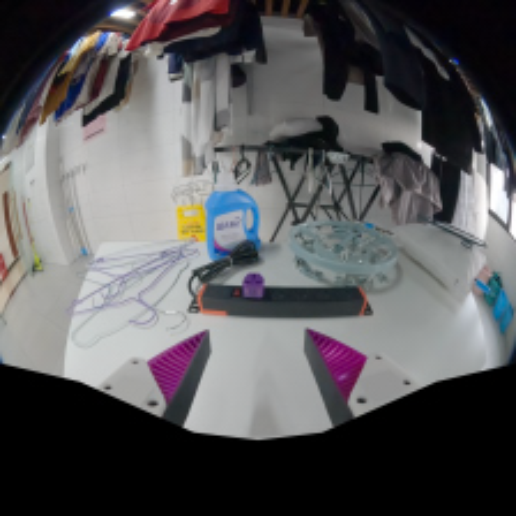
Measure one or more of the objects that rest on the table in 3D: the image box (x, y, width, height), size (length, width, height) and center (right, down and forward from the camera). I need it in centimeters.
black power strip: [198, 283, 175, 35], [34.7, 3.8, 4.1], [6.3, 8.9, 36.8] cm

